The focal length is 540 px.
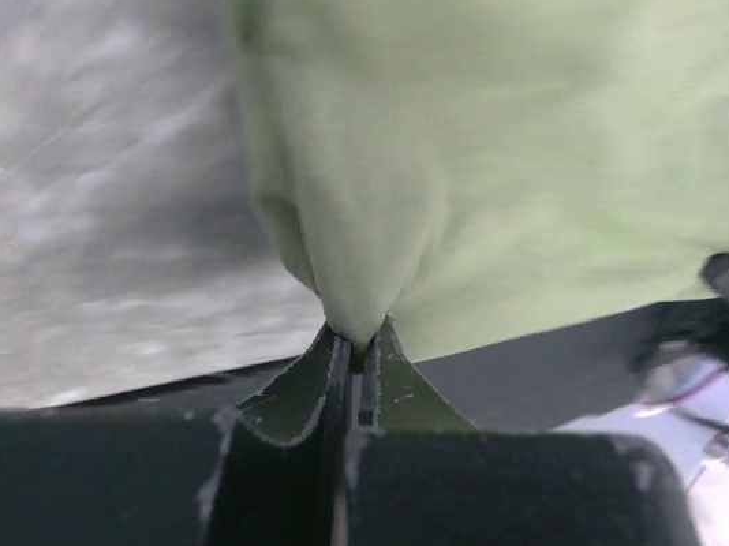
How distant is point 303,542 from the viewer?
62 millimetres

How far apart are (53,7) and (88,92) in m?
0.020

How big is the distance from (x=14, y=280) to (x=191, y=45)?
0.264ft

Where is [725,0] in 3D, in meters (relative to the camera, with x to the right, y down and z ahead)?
(0.166, -0.125, 0.233)

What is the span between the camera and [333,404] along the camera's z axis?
8.3cm

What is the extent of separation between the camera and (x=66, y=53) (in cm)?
12.7

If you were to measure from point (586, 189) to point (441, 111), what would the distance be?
0.077m

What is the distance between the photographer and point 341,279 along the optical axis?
14.9cm

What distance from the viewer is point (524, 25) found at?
183mm

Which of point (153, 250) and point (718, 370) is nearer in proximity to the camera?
point (153, 250)

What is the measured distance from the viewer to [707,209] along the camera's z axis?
9.21 inches

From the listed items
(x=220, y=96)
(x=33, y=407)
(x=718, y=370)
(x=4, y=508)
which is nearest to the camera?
(x=4, y=508)

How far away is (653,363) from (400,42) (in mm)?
352

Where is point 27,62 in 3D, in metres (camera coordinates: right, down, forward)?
(-0.078, -0.049, 0.125)

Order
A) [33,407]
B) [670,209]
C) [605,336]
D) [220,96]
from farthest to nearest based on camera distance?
[605,336], [670,209], [33,407], [220,96]

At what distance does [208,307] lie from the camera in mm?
186

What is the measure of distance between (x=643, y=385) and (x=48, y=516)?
1.583 feet

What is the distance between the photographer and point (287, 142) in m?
0.158

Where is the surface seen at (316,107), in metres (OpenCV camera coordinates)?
(-0.014, -0.050, 0.159)

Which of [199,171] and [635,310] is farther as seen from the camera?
[635,310]

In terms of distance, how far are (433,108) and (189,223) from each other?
0.090 meters

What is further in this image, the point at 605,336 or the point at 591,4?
the point at 605,336

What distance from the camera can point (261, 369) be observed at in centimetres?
21.4
